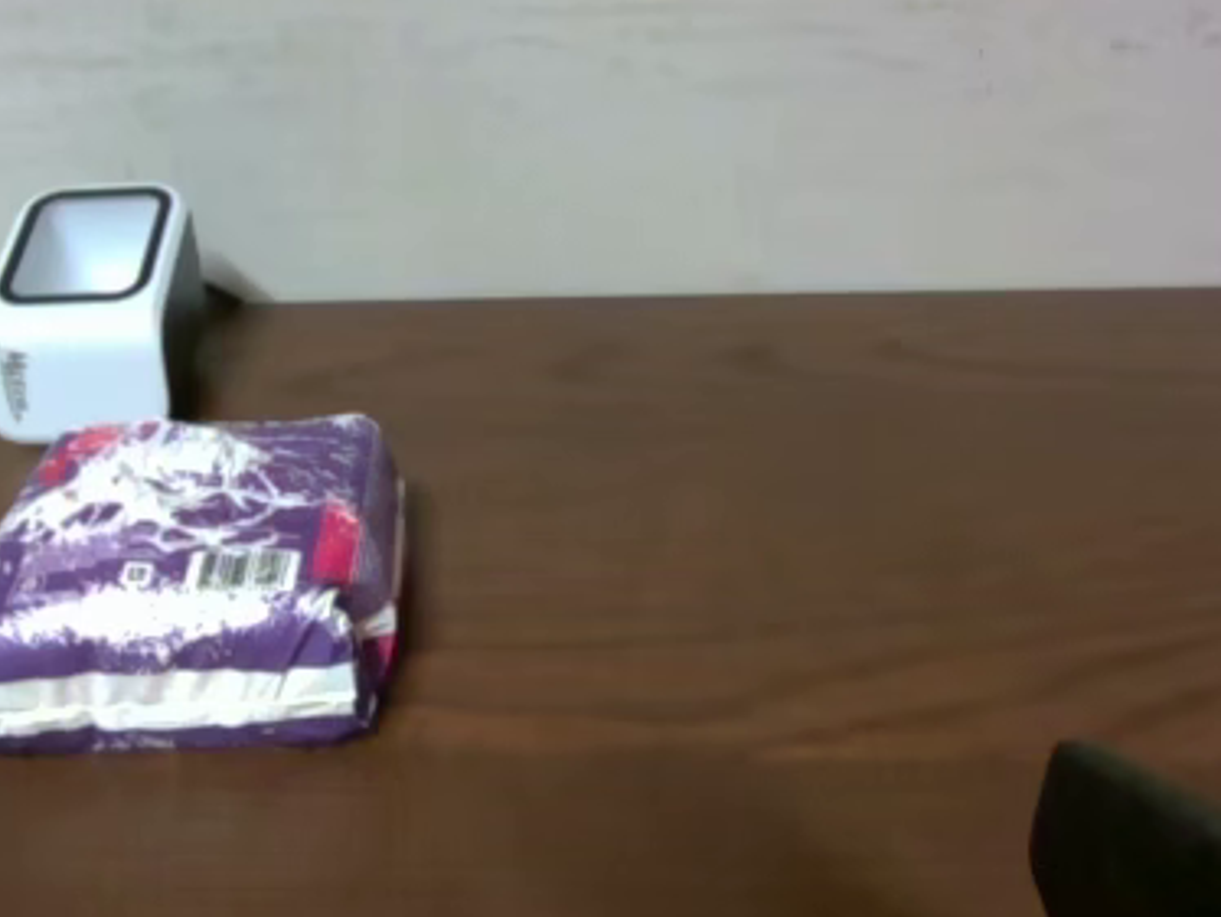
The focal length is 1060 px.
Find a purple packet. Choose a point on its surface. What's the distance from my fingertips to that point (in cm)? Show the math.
Where the fingertips would meet: at (471, 864), depth ≈ 9.5 cm
Purple packet: at (168, 621), depth ≈ 30.0 cm
Forward = object depth - fingertip depth = 30.0 - 9.5 = 20.5 cm
Right of the fingertips ≈ -8.6 cm
Down from the fingertips ≈ 0.7 cm
Distance = √(forward² + right² + down²) = √(20.5² + (-8.6)² + 0.7²) = 22.2 cm
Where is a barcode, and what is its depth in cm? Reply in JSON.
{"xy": [226, 572], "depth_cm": 30.9}
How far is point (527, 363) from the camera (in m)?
0.543
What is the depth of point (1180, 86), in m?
0.533
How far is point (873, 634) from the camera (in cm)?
35.8
